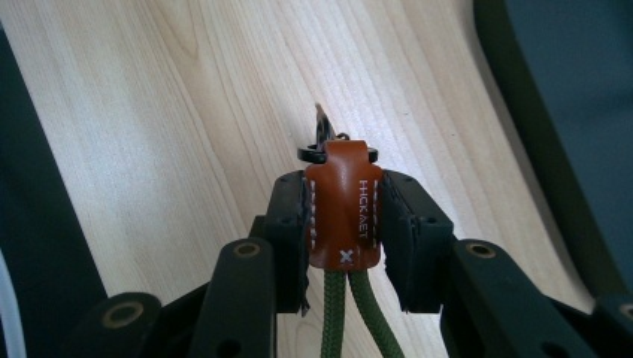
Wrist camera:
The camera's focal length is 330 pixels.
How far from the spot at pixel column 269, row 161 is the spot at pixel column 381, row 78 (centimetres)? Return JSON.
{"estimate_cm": 8.5}
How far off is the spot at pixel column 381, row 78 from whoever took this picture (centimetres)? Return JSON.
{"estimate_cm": 19.7}
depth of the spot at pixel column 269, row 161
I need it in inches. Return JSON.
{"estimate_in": 7.6}
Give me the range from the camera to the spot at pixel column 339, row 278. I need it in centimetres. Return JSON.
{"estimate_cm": 8.8}
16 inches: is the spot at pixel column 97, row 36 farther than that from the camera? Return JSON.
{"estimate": false}
